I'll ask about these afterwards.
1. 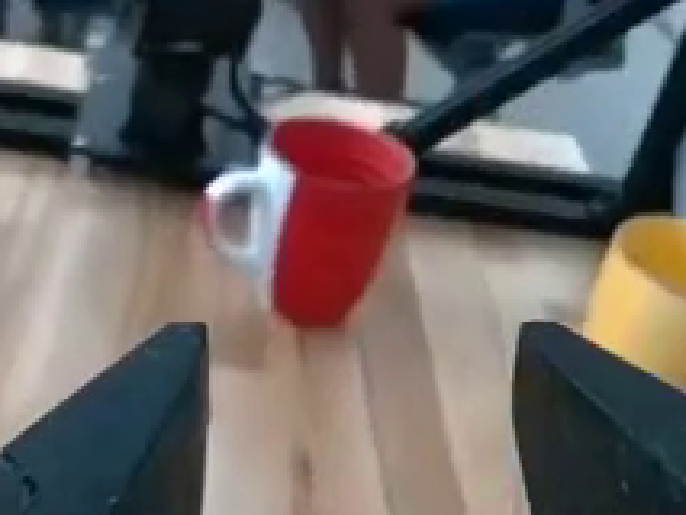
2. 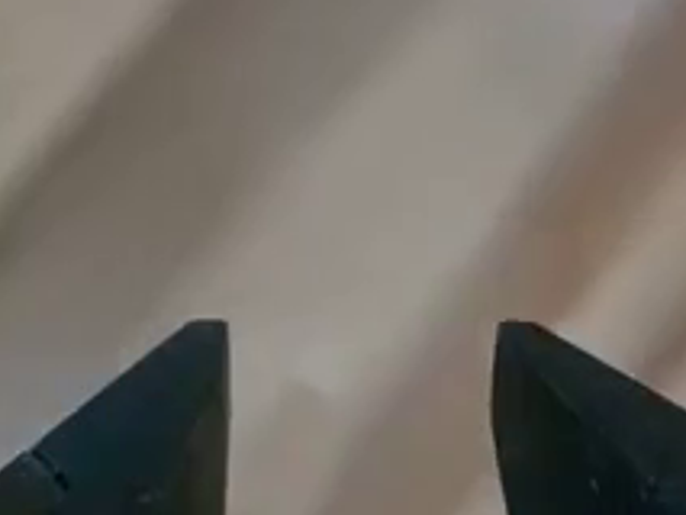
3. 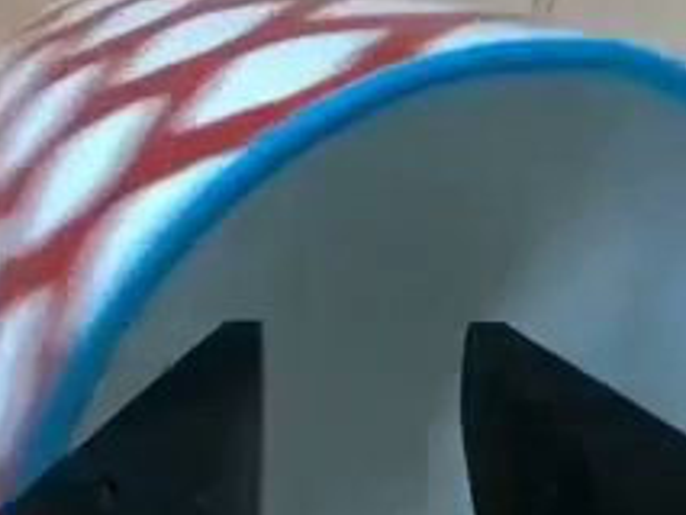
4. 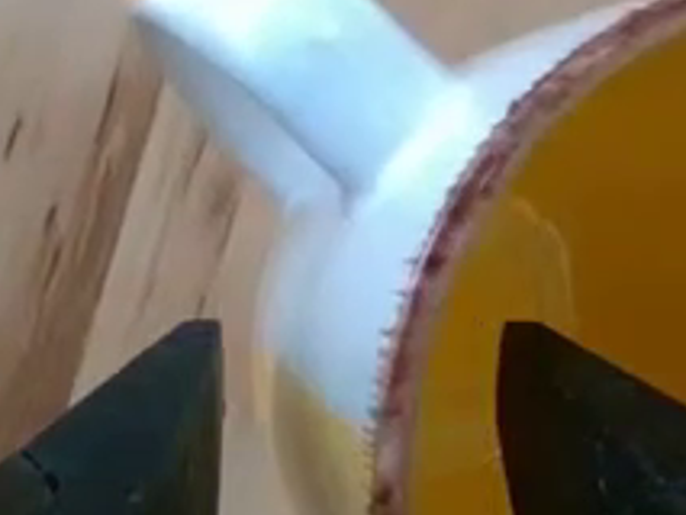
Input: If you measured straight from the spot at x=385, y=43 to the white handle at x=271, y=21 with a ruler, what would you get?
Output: 11 mm or so.
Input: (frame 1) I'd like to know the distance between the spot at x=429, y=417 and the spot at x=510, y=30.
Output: The distance is about 1672 mm.
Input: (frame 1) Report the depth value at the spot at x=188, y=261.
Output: It's roughly 661 mm from the lens.
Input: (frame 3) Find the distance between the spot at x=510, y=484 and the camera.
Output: That's 91 mm.
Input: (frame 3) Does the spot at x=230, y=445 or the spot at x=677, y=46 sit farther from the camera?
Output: Probably the spot at x=677, y=46.
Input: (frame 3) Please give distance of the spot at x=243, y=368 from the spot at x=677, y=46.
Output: I get 174 mm.
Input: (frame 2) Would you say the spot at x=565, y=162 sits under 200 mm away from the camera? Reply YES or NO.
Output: NO
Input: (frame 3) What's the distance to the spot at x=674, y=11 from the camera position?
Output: Its depth is about 230 mm.
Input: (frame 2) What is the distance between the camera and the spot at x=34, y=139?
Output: Looks like 271 mm.
